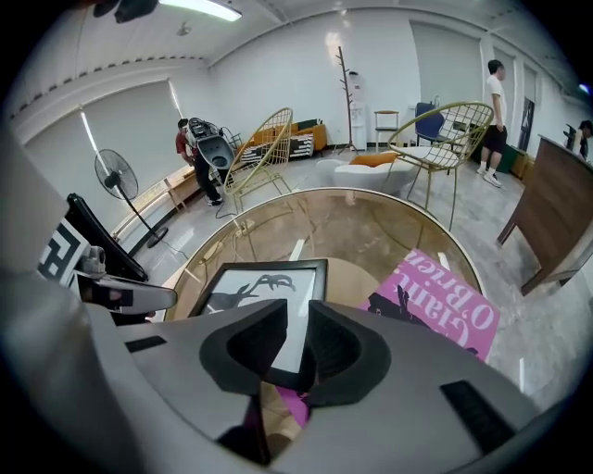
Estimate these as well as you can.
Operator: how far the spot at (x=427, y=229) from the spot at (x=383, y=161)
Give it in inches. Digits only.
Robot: 34
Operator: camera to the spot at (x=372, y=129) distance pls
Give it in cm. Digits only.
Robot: 206
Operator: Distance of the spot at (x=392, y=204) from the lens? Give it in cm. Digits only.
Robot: 31
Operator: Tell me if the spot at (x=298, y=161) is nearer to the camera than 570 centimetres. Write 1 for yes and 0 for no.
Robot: 1
